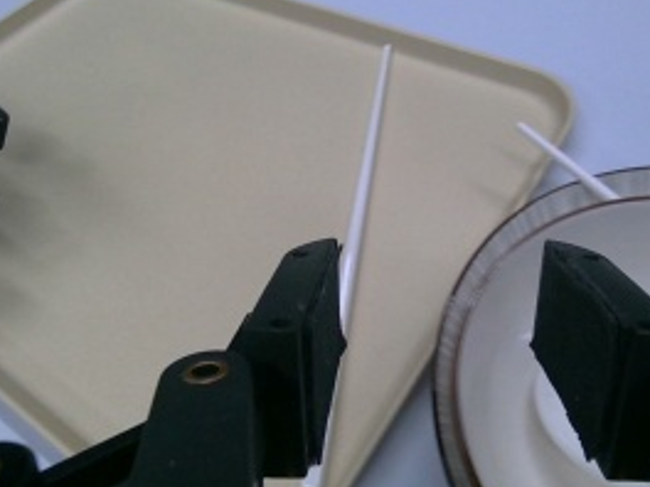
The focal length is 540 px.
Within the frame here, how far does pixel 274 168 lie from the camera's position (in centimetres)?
29.2

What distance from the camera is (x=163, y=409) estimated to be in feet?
0.214

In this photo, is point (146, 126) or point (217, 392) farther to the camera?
point (146, 126)

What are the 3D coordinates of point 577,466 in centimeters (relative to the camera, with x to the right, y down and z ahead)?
(9.1, 8.0, 17.9)

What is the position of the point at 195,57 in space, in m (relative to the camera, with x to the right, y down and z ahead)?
(-0.079, -0.115, 0.348)

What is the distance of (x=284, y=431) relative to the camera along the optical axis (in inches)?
3.09

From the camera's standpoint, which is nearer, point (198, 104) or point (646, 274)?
point (646, 274)

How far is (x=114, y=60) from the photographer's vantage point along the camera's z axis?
1.189 feet

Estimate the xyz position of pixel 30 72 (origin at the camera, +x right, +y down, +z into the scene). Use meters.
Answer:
(-0.187, -0.110, 0.373)

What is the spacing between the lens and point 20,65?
379 millimetres

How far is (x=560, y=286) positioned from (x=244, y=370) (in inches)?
2.20

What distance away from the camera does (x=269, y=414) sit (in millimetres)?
78

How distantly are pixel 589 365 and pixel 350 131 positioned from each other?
0.753ft

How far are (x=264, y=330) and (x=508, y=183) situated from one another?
212 mm

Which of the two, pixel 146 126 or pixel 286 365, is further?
pixel 146 126

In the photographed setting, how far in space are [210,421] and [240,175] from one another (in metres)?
0.241

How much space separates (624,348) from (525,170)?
20.4 centimetres

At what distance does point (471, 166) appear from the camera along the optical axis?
0.267 metres

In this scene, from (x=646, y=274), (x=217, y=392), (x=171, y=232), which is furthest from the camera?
(x=171, y=232)

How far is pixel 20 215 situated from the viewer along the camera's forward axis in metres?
0.311

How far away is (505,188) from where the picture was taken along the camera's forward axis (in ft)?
0.842

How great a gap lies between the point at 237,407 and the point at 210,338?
0.626ft

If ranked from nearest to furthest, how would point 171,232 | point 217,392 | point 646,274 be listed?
point 217,392, point 646,274, point 171,232
